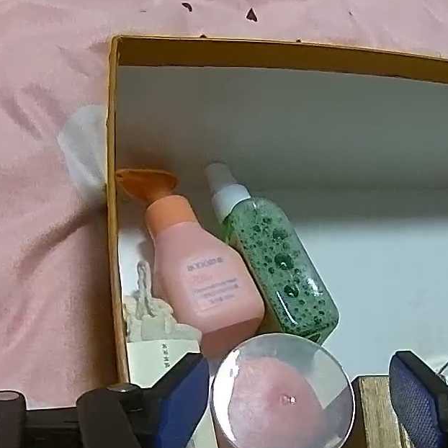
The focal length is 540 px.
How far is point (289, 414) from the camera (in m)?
0.216
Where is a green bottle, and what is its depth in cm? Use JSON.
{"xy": [297, 302], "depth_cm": 25.2}
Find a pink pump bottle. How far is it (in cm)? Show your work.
Pixel: (202, 276)
Endpoints: (152, 280), (209, 233)
Span in pixels = sqrt((209 - 152)^2 + (280 - 233)^2) = 74 px
Physical span: about 3.7 cm
Distance from the camera = focal length * physical span / span in pixels = 540 * 3.7 / 74 = 27.0 cm
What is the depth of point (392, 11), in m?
0.541
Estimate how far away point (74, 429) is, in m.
0.087
